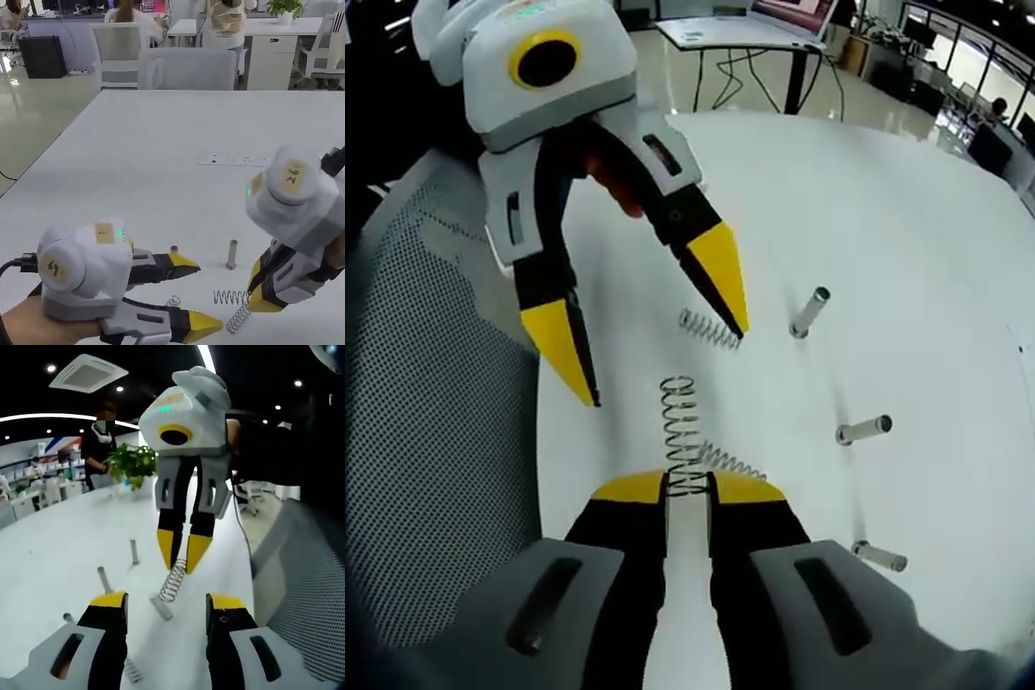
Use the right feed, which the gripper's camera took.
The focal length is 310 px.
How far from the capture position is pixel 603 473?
0.658ft

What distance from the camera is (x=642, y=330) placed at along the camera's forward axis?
0.247 metres

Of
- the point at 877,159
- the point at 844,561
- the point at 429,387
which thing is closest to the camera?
the point at 844,561

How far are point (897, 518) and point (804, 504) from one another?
93 millimetres

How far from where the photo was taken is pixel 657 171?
0.382 ft

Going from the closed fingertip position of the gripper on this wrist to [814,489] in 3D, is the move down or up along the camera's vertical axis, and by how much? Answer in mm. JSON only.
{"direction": "down", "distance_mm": 46}

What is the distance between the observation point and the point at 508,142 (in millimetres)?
95

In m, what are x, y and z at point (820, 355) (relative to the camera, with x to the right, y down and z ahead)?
(0.108, 0.009, 0.236)

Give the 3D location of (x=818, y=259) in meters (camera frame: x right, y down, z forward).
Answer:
(0.129, -0.085, 0.277)

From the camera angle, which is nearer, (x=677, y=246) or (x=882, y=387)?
(x=677, y=246)

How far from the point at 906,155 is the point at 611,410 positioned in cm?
65.9

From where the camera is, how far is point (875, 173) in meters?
0.353

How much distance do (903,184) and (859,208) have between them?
0.522 ft

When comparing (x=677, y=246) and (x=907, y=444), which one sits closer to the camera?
(x=677, y=246)

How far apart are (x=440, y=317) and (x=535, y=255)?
14.0 cm

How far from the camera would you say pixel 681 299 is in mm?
258

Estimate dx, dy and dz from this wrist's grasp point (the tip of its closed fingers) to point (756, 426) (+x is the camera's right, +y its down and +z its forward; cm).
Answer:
(5.0, -0.1, 8.8)

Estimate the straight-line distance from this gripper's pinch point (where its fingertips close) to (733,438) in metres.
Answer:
0.091

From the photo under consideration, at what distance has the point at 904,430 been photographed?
20.7cm

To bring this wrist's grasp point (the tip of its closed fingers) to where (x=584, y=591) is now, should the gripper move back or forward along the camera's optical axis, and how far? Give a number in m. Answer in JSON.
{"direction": "back", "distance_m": 0.084}

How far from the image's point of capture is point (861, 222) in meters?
0.304

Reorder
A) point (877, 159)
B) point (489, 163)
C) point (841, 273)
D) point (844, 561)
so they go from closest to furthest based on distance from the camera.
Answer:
point (844, 561)
point (489, 163)
point (841, 273)
point (877, 159)

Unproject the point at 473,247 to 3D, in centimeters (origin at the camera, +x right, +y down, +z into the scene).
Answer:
(-19.1, -8.6, 21.1)

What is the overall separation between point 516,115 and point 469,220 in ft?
0.591

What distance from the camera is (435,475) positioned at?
0.141 meters

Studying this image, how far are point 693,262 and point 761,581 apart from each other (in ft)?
0.374
